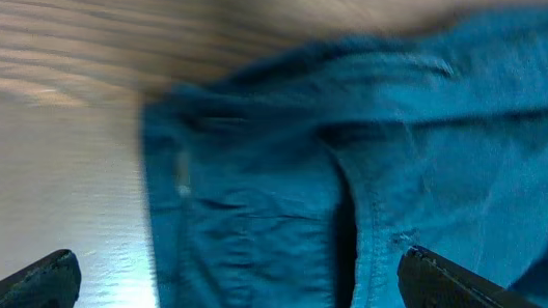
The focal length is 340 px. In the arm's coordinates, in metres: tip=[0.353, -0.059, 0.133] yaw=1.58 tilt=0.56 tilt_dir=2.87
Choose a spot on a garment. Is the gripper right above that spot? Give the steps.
Garment: at (377, 145)
Spot straight below the gripper: (202, 211)
Offset right in the image: about 0.132 m
Offset up in the image: about 0.050 m
Image right, in the arm's axes = (cos(yaw), sin(yaw)) = (cos(1.58), sin(1.58)) = (-0.009, 1.000)
Image up, in the arm's axes = (-sin(yaw), cos(yaw)) = (-1.000, -0.009)
Move = offset right * image right + offset up * image up = 0.132 * (-0.009, 1.000) + 0.050 * (-1.000, -0.009) = (-0.051, 0.132) m
New position = tip + move = (0.353, -0.059) + (-0.051, 0.132) = (0.302, 0.073) m
Distance to move = sqrt((-0.051)^2 + 0.132^2) = 0.142 m
Lined up (within 0.02 m)? 0.142 >= 0.02, so no
